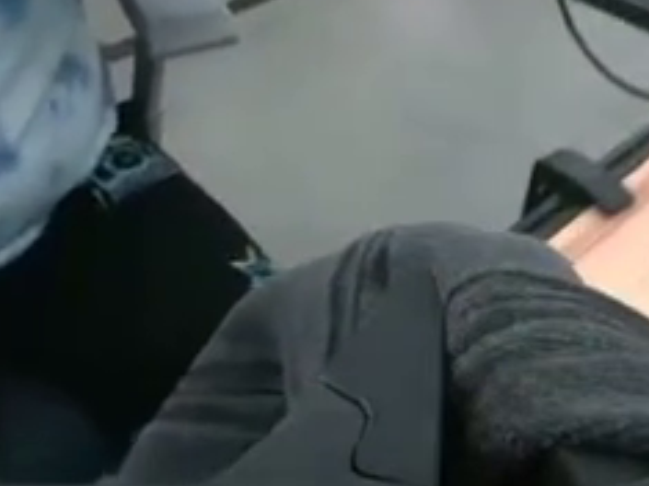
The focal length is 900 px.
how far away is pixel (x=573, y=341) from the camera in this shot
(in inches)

Its depth is about 3.3 in.

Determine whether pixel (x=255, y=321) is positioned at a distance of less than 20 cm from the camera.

Yep.

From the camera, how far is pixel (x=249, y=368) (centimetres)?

It's roughly 11.9 cm from the lens.

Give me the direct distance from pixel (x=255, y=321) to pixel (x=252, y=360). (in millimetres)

~5 mm

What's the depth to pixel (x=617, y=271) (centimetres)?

Around 49.5 cm.

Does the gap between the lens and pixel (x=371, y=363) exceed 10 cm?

Nope.

